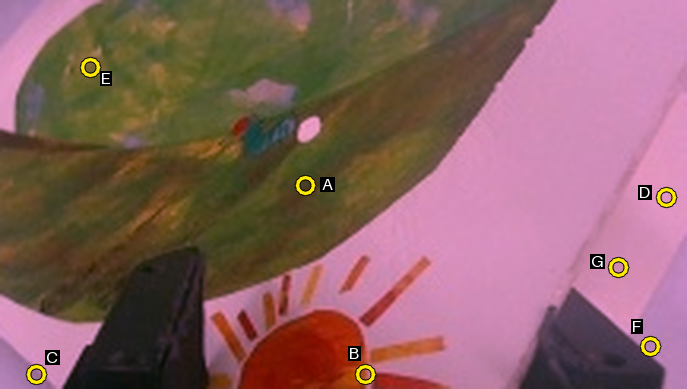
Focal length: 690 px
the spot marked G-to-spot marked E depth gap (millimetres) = 35
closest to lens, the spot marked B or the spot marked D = spot marked B
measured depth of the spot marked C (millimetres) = 162
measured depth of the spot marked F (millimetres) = 148
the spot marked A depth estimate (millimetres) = 130
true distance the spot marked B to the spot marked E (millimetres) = 139
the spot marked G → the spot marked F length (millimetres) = 18
